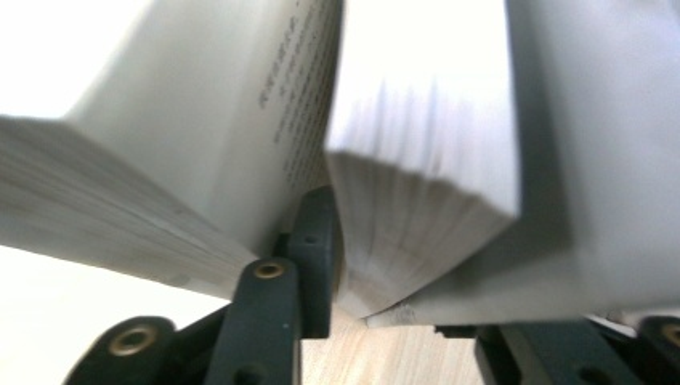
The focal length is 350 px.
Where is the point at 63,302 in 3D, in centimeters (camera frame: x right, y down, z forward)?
(-17.3, 7.0, 21.7)

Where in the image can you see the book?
[417,161]

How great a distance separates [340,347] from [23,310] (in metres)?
0.199

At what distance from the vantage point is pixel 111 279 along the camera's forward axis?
22.2 cm

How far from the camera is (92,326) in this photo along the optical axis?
212 mm

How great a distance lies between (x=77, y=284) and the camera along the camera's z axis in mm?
221

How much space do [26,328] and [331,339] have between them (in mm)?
187

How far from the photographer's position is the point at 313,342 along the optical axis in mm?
208

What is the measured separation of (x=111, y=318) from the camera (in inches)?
8.40

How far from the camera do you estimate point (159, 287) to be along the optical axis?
0.725ft

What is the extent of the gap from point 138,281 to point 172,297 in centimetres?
2.5

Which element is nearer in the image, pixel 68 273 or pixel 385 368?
pixel 385 368

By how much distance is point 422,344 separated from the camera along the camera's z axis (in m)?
0.208

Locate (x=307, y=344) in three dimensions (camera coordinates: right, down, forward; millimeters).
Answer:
(-19, 92, 209)

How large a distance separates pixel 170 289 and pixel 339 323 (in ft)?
0.359

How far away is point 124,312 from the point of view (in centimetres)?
21.5
